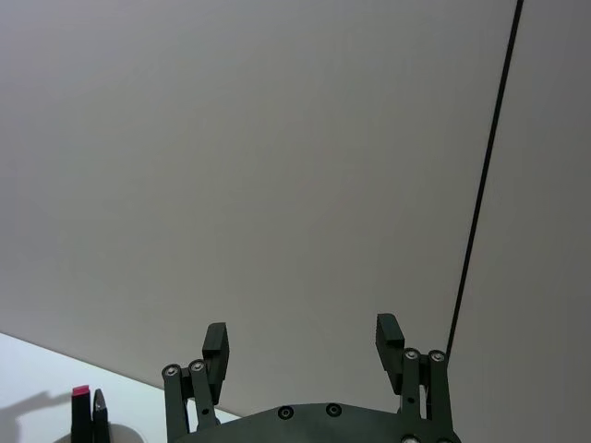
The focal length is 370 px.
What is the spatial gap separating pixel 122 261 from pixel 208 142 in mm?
210

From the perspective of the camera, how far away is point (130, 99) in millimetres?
384

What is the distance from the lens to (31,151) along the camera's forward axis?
0.461 m

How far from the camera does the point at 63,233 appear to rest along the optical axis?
1.596ft

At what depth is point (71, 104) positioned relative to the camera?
1.364 feet

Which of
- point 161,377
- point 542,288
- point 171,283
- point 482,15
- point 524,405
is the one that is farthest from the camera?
point 161,377

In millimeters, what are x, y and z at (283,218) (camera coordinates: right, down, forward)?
(-9, -3, 355)

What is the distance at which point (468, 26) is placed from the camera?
261mm

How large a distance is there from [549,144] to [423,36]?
12.1cm

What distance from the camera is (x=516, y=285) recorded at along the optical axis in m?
0.291

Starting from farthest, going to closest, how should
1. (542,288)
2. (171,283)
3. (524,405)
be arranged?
1. (171,283)
2. (524,405)
3. (542,288)

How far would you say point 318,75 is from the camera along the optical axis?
1.015 ft

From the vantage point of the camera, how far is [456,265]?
305 millimetres

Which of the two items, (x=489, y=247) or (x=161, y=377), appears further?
(x=161, y=377)

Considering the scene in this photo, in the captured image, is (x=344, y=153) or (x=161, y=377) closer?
(x=344, y=153)

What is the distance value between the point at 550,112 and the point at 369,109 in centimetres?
12.7

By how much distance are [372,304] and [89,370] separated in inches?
17.24

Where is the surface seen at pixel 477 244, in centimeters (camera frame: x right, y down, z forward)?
(15.0, 1.8, 29.4)

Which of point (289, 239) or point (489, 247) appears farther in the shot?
point (289, 239)

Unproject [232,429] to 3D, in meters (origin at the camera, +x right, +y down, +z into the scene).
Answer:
(-0.016, 0.054, 0.094)

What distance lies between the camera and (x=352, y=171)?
316 millimetres

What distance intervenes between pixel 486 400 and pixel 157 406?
392mm

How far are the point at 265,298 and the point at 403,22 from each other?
11.27 inches
